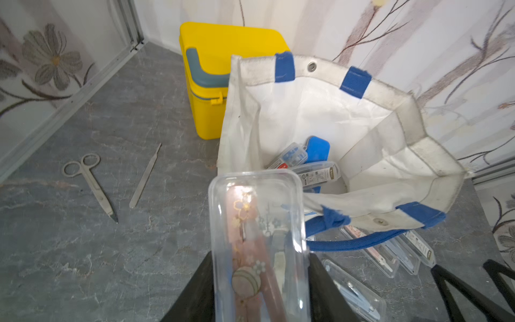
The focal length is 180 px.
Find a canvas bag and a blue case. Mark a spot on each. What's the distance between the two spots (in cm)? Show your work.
Canvas bag: pixel (418, 123), depth ≈ 24.8 cm
Blue case: pixel (318, 147), depth ≈ 37.2 cm
Gap in the image plane ≈ 10.1 cm
Depth gap = 37.2 - 24.8 = 12.4 cm
Distance = √(gap in the image plane² + depth gap²) = √(10.1² + 12.4²) = 16.0 cm
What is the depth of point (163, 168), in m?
0.34
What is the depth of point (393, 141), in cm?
27.7
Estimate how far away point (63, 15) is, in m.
0.34
